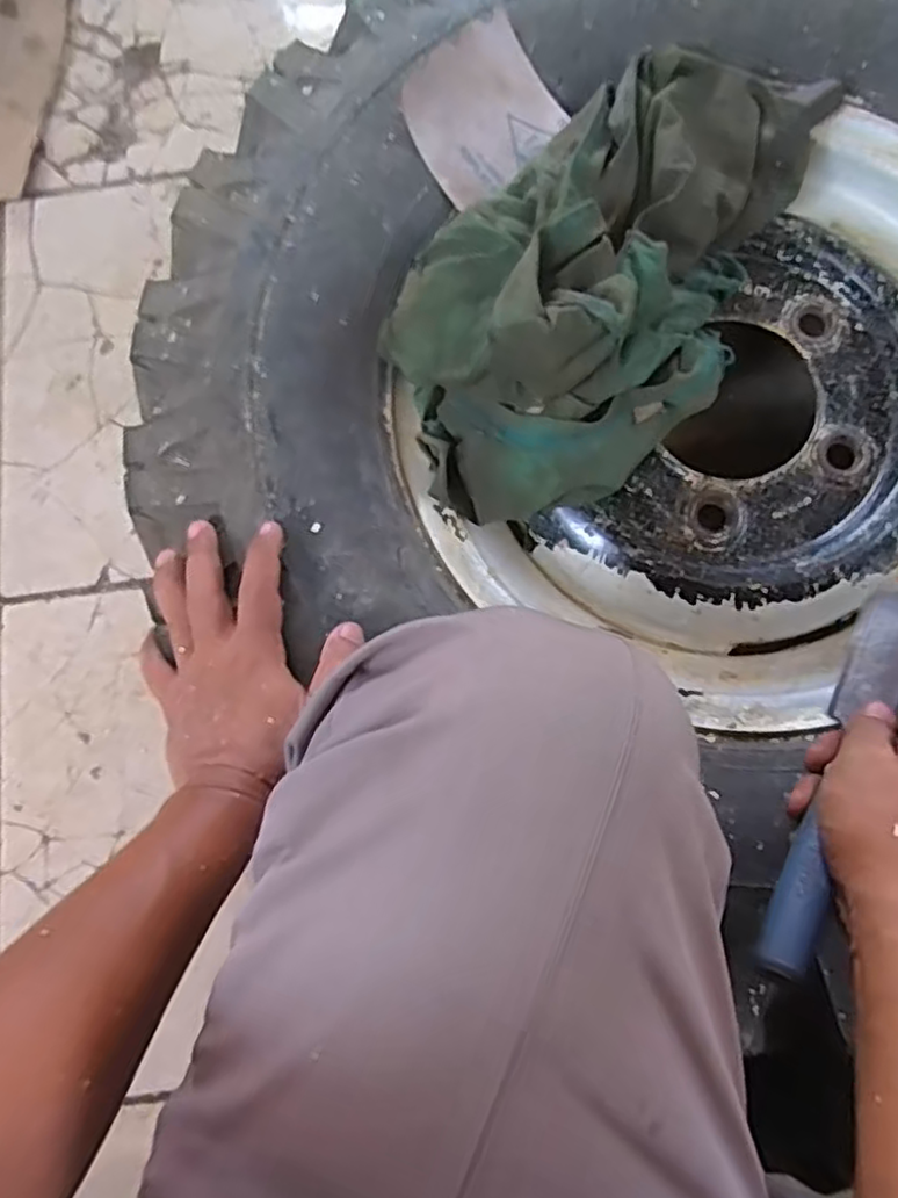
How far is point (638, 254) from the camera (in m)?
0.415
